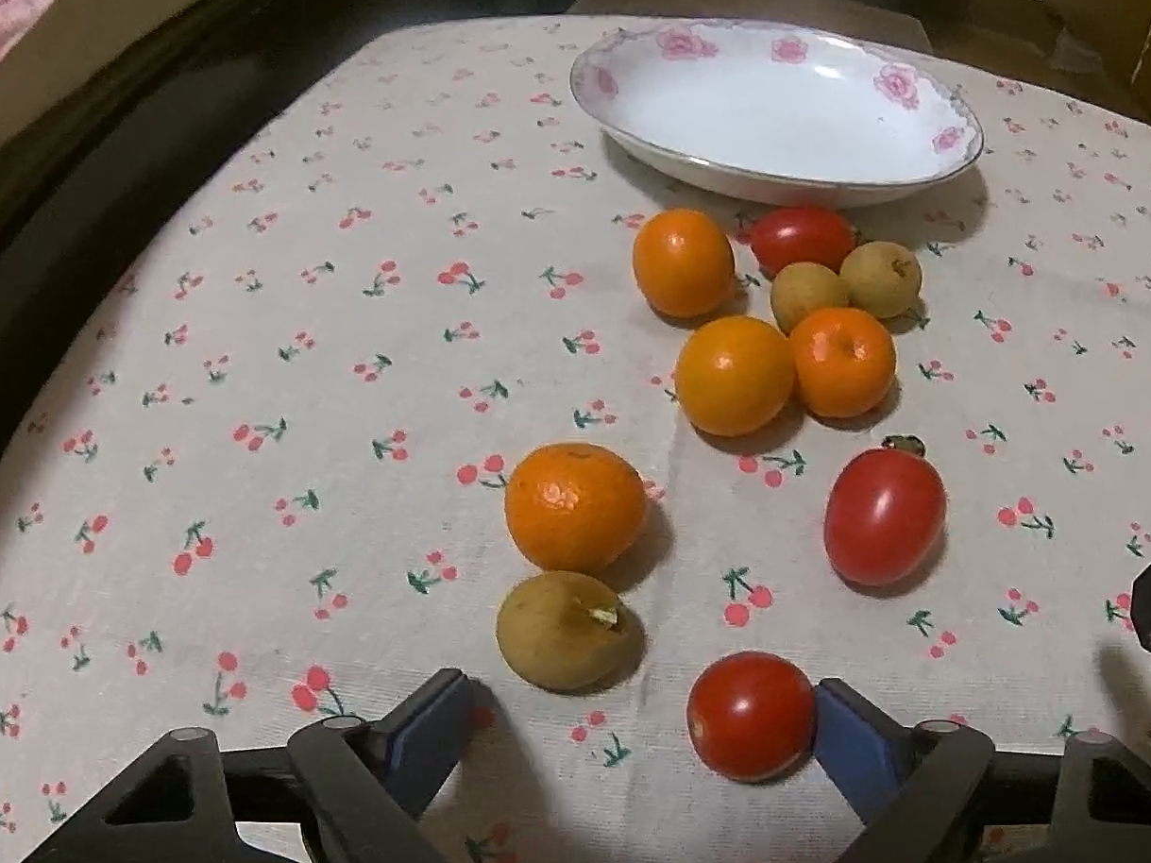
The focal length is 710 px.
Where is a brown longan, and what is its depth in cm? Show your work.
Location: (569, 630)
Edge pixels: (536, 575), (594, 690)
Apparent span = √((594 − 536)² + (690 − 575)²) = 129 px
Actual span ≈ 3.0 cm
Distance = focal length × actual span ÷ apparent span = 710 × 3.0 ÷ 129 = 16.5 cm
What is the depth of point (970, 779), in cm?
8.2
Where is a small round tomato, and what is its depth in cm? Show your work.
Location: (749, 715)
Edge pixels: (686, 717), (816, 717)
Apparent span = 816 − 686 = 130 px
Actual span ≈ 2.8 cm
Distance = focal length × actual span ÷ apparent span = 710 × 2.8 ÷ 130 = 15.3 cm
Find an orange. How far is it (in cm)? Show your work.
Location: (574, 507)
Edge pixels: (505, 502), (649, 513)
Apparent span = √((649 − 505)² + (513 − 502)²) = 144 px
Actual span ≈ 3.5 cm
Distance = focal length × actual span ÷ apparent span = 710 × 3.5 ÷ 144 = 17.3 cm
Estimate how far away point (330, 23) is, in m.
0.399
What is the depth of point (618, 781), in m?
0.155
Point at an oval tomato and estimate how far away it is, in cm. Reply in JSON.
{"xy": [883, 516], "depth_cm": 16.5}
